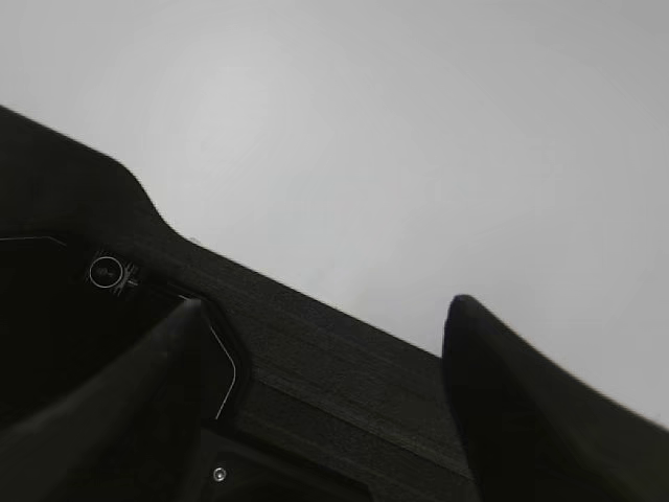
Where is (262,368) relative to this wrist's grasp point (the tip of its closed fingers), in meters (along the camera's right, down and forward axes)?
(-0.135, 0.227, 0.828)

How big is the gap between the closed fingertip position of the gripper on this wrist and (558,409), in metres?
0.06

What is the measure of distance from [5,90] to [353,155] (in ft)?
0.65

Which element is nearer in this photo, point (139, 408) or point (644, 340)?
point (139, 408)

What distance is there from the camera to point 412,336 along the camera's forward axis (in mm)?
294

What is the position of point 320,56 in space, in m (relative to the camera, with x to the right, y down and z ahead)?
(-0.010, -0.105, 0.308)

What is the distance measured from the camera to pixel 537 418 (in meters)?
0.07

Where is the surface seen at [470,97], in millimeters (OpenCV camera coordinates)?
(82, -82, 314)

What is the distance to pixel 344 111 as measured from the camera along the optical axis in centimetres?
30.5

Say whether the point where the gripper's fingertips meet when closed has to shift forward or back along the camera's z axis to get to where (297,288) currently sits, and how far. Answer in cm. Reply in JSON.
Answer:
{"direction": "forward", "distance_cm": 17.2}

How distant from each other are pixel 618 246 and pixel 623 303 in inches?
1.35

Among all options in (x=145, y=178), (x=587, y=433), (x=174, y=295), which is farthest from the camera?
(x=174, y=295)

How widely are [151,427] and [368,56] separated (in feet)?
0.89

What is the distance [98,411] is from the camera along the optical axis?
76 millimetres

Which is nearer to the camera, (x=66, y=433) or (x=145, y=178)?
(x=66, y=433)

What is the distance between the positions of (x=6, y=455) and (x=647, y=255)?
338mm

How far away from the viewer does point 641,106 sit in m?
0.32

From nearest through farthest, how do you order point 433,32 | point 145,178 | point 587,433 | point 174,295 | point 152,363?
point 587,433 < point 152,363 < point 145,178 < point 433,32 < point 174,295

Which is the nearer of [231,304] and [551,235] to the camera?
[551,235]

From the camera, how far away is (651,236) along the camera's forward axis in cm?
31.4

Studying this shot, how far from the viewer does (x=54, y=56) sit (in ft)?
0.96

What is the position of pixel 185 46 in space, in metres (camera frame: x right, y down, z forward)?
(-0.088, -0.108, 0.301)

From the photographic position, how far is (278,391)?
3.091ft

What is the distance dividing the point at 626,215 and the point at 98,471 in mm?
326

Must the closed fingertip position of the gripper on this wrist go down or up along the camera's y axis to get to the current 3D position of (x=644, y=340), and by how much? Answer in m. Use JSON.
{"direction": "down", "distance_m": 0.039}

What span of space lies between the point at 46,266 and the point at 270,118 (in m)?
0.67

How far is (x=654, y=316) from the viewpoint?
1.013 feet
